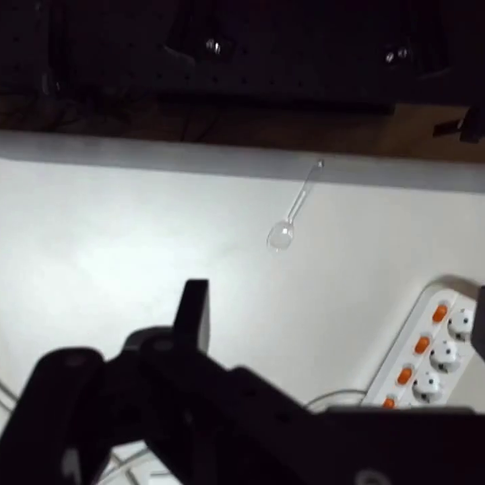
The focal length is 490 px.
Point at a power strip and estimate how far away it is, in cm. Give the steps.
Location: (430, 354)
Opposite edges: (395, 339), (461, 375)
Size in the image = sqrt((461 - 395)^2 + (375 - 339)^2) = 75 px
Physical size ≈ 8.4 cm
Distance from the camera = focal length * physical size / size in the image = 490 * 8.4 / 75 = 54.9 cm
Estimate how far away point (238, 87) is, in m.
0.53
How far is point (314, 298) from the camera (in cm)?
60.1
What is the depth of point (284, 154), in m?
0.57
